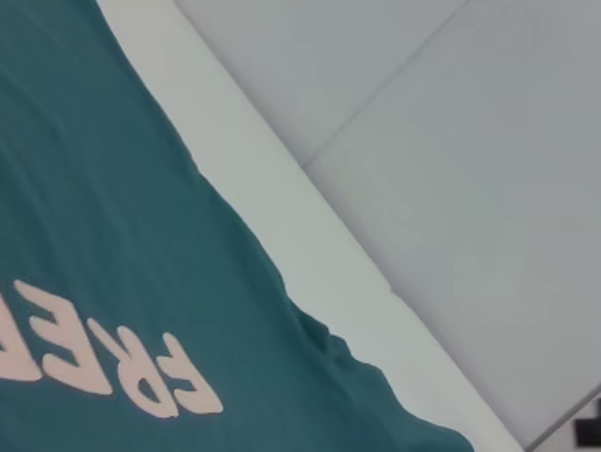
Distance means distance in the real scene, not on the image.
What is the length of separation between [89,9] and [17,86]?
0.262 m

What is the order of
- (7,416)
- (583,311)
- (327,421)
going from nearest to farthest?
(7,416)
(327,421)
(583,311)

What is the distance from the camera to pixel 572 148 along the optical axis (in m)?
0.931

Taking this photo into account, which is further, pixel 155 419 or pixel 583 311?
pixel 583 311

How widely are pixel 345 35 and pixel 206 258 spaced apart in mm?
557

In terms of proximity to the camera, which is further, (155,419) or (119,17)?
(119,17)

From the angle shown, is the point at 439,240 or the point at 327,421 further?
the point at 439,240

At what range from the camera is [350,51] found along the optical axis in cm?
106.6

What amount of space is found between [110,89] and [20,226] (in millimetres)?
275

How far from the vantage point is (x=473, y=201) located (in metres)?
0.967

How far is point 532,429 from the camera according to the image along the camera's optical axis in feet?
2.925

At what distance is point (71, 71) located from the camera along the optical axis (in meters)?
0.641

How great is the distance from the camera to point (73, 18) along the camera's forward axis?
2.431ft

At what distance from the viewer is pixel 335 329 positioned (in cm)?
68.8

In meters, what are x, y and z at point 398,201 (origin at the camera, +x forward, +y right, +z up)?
(1.007, 0.098, 0.025)

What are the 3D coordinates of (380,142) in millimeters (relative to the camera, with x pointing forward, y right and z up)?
(1029, 82, 87)

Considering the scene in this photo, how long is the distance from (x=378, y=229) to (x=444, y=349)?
0.141m

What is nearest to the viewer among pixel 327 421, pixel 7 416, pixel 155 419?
pixel 7 416

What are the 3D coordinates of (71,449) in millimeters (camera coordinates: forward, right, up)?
(330, -75, -73)

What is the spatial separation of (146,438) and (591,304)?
0.602 metres

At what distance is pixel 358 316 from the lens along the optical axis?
30.26 inches

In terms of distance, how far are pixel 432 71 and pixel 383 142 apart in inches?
3.43

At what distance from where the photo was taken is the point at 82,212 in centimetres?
48.8
